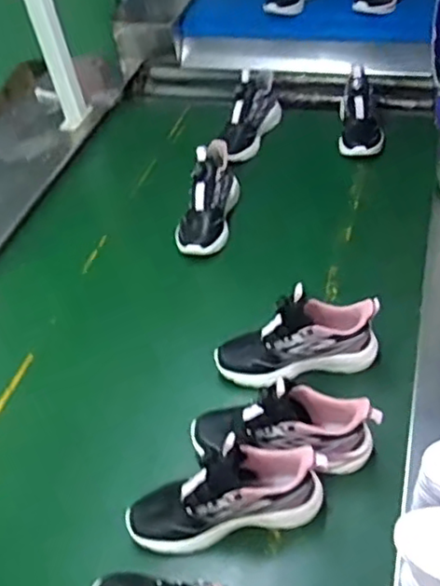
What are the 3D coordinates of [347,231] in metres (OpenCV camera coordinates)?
(0.240, -0.112, 1.191)

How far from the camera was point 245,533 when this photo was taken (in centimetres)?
80.8

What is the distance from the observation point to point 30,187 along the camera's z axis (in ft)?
4.587

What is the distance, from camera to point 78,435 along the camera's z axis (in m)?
0.983

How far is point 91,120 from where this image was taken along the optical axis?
5.183 feet

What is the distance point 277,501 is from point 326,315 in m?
0.298

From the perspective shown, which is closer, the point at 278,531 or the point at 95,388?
the point at 278,531

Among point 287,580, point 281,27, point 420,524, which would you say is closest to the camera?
point 420,524

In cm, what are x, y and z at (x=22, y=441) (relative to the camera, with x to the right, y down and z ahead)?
(-28.4, 22.1, 98.0)

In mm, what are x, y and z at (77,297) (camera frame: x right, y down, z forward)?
(-248, 12, 1202)

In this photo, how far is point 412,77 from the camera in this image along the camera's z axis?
1452mm

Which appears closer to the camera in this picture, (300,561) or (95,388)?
(300,561)

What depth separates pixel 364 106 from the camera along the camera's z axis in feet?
4.445

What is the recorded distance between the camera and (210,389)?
38.39 inches

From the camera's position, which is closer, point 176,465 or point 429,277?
point 176,465

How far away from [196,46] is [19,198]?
676mm

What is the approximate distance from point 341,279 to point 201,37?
933 mm

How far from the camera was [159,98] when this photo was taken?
1.757 m

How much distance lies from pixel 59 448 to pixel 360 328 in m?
0.476

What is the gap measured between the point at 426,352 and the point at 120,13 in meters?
1.692

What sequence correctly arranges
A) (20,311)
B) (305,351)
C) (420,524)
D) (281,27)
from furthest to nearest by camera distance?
(281,27), (20,311), (305,351), (420,524)

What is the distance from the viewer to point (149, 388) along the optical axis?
3.257 feet

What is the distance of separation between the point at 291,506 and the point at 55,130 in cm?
110.9
